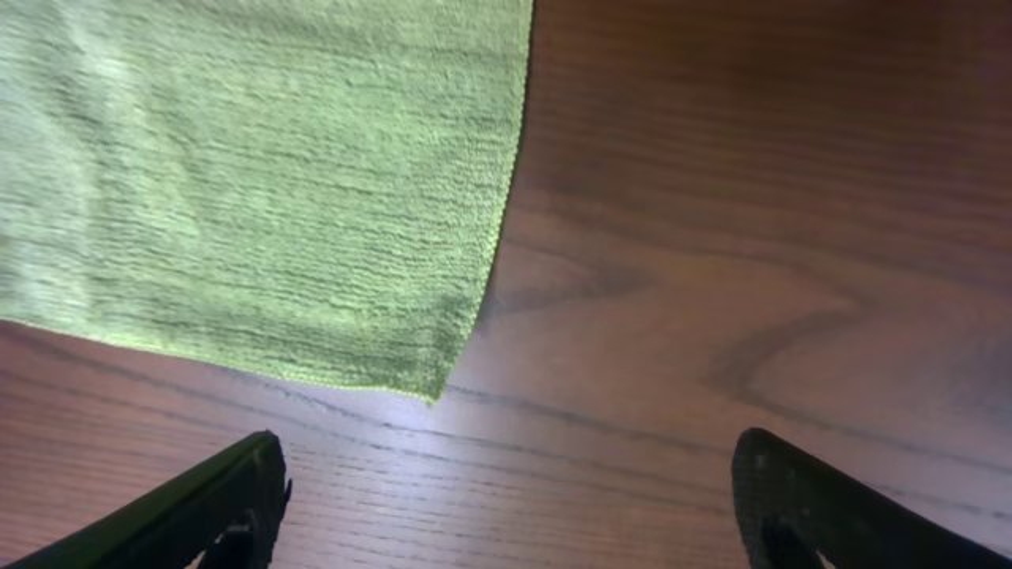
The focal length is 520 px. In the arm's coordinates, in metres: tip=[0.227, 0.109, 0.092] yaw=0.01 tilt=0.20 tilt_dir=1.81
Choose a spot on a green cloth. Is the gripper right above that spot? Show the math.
Green cloth: pixel (258, 144)
Where the gripper would land: (515, 307)
Gap right in the picture ≈ -0.095 m
Gap up in the picture ≈ 0.061 m
Picture right, in the arm's axes = (cos(yaw), sin(yaw)) = (cos(0.01), sin(0.01)) = (1.000, 0.010)
Picture up, in the arm's axes = (-sin(yaw), cos(yaw)) = (-0.010, 1.000)
Move = gap right × picture right + gap up × picture up = -0.095 × (1.000, 0.010) + 0.061 × (-0.010, 1.000) = (-0.096, 0.060) m
Target = tip + move = (0.227, 0.109) + (-0.096, 0.060) = (0.131, 0.169) m
Length of the move = √((-0.096)² + 0.060²) = 0.113 m
Lined up (within 0.02 m)? 0.113 ≥ 0.02, so no
